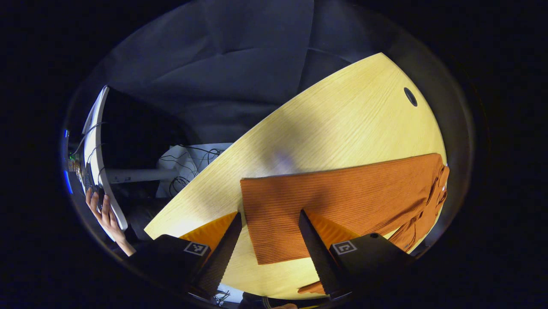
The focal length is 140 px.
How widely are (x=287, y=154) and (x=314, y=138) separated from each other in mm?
36

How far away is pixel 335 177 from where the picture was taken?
136 millimetres

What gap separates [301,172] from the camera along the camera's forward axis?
0.448ft

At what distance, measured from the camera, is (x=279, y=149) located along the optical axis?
0.136 m

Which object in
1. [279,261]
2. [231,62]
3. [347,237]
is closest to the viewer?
[347,237]

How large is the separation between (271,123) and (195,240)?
5.48 inches

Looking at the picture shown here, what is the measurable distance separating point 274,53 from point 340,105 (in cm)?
35.7

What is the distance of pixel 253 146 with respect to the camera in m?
0.135

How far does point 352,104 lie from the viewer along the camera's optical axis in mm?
147

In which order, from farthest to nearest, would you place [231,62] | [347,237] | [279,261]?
[231,62] > [279,261] > [347,237]

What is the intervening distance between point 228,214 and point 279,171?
2.89 inches

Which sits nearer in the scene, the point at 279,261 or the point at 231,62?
the point at 279,261

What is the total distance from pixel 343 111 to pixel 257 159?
0.401 feet

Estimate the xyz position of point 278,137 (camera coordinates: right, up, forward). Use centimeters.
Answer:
(0.6, 2.4, 13.7)

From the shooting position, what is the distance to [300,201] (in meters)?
0.133

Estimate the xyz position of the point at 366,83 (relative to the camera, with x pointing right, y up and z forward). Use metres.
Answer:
(0.155, 0.139, 0.154)

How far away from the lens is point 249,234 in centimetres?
13.0

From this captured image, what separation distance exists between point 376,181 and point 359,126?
0.085 meters

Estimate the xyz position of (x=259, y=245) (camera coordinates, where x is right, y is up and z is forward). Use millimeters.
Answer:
(-15, -117, 129)

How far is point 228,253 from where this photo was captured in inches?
3.24

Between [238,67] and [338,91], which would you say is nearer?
[338,91]

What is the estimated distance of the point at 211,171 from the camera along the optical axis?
132mm

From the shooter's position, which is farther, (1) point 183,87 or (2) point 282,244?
(1) point 183,87
